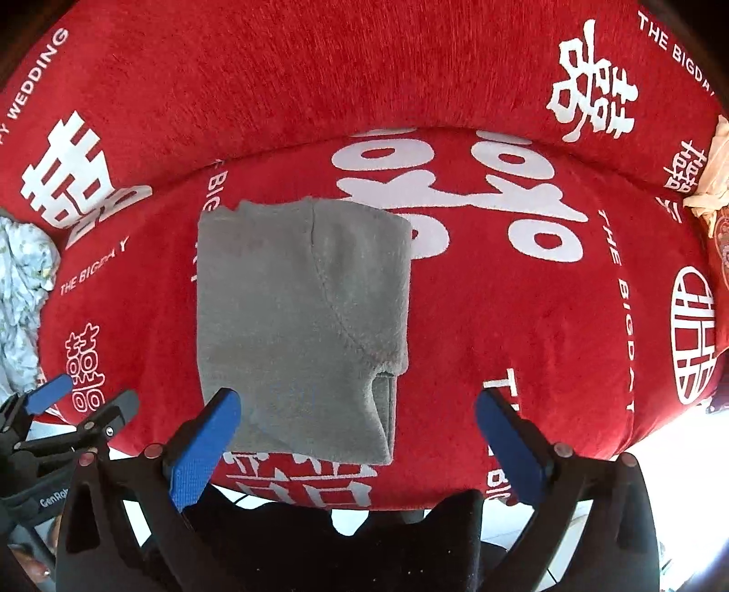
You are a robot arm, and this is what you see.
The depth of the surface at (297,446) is 25 cm.
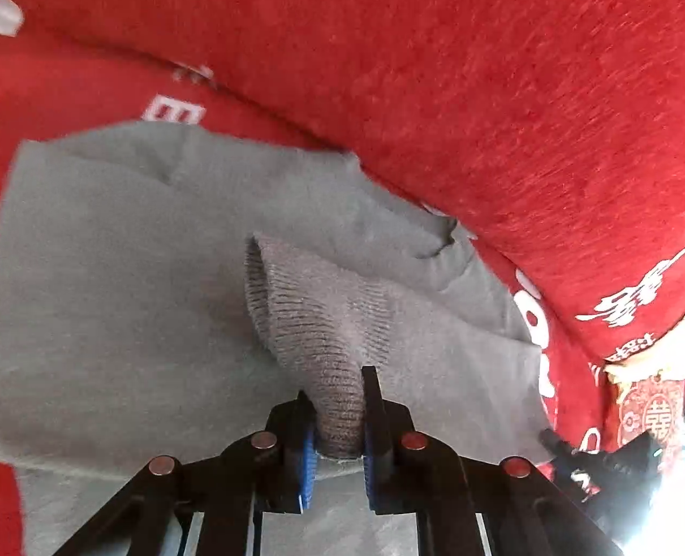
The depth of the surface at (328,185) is 21 cm.
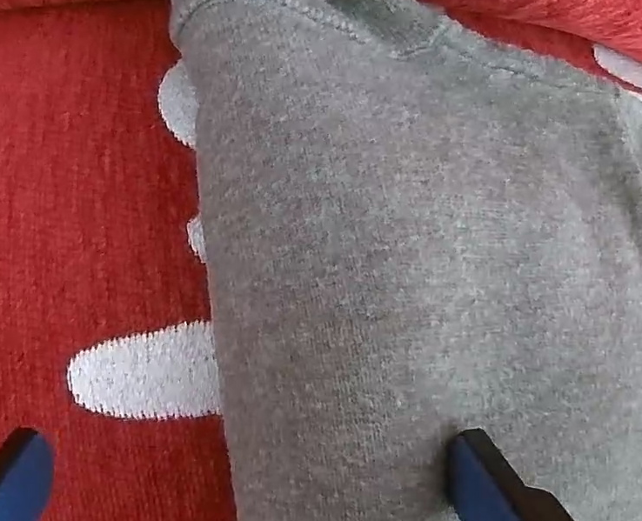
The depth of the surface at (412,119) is 15 cm.
